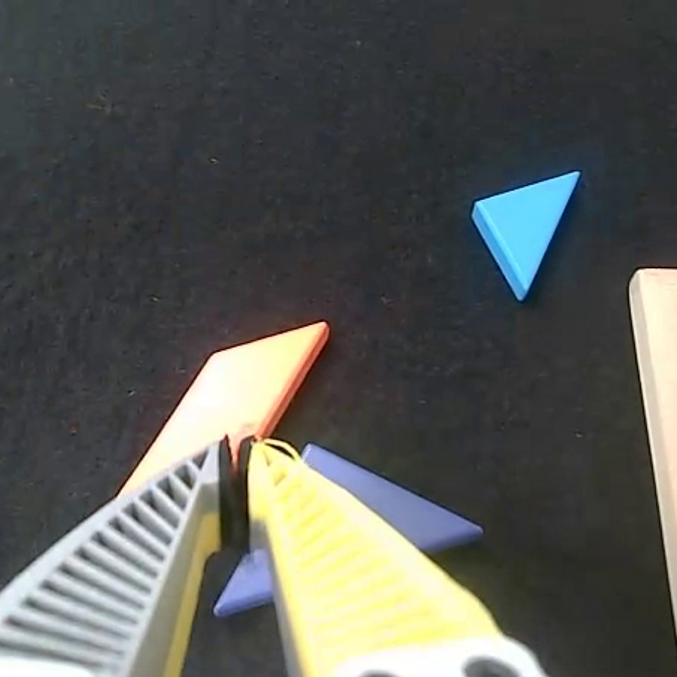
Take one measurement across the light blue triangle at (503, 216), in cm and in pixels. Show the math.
Real size ≈ 2.5 cm
Opposite edges: (474, 203), (551, 237)
Size in pixels = √((551 − 474)² + (237 − 203)²) = 84 px
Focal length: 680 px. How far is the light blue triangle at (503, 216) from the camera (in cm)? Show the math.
Distance from the camera = focal length × real size ÷ size in pixels = 680 × 2.5 ÷ 84 = 20.2 cm
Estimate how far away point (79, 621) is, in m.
0.089
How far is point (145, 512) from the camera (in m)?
0.113
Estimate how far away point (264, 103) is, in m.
0.249
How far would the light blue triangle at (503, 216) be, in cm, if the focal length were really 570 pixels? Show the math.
Distance from the camera = focal length × real size ÷ size in pixels = 570 × 2.5 ÷ 84 = 17.0 cm
